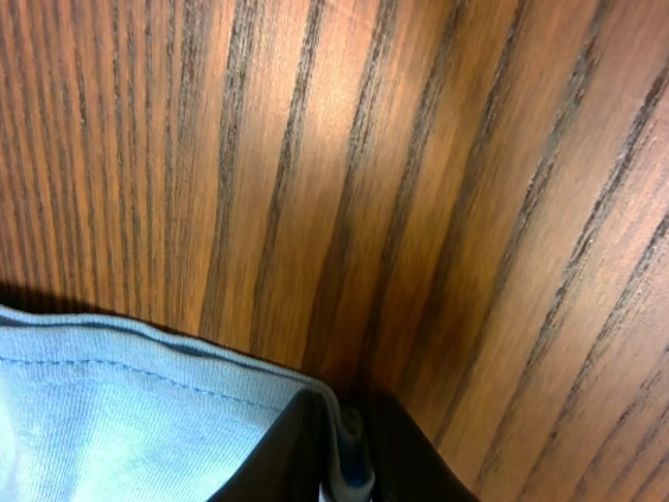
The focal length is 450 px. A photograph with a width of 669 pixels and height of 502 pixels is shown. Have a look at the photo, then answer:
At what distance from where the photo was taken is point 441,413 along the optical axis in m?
0.091

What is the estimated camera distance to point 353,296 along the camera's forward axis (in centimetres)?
8.3

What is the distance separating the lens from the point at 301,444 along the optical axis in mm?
70

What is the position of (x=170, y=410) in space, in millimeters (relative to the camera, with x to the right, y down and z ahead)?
(-35, 34, 98)

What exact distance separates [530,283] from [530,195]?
1.6cm

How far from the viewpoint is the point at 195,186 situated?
0.263 ft

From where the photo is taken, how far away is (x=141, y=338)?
0.093m

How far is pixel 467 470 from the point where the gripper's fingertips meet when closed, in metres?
0.030

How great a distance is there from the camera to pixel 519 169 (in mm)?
68

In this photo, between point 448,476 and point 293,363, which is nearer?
point 448,476

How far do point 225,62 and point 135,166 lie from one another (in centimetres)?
2.6

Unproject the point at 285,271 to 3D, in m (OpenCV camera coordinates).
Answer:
(-0.009, 0.004, 0.084)

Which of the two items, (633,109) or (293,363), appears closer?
(633,109)

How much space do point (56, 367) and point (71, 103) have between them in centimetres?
5.6

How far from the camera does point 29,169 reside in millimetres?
85

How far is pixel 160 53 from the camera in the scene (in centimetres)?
7.1

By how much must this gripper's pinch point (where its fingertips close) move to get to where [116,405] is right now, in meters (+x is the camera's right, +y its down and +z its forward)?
(-0.050, 0.000, 0.005)

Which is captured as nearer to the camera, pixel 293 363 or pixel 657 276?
pixel 657 276

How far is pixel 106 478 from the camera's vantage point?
113mm

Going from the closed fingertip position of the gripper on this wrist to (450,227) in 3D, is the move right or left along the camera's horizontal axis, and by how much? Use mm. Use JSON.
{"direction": "right", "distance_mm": 18}

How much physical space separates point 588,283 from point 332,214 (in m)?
0.044

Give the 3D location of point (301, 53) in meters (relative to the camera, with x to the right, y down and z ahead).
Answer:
(-0.005, -0.029, 0.067)

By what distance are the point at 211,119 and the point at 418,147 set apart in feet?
0.111

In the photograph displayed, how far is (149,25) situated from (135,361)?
0.065m
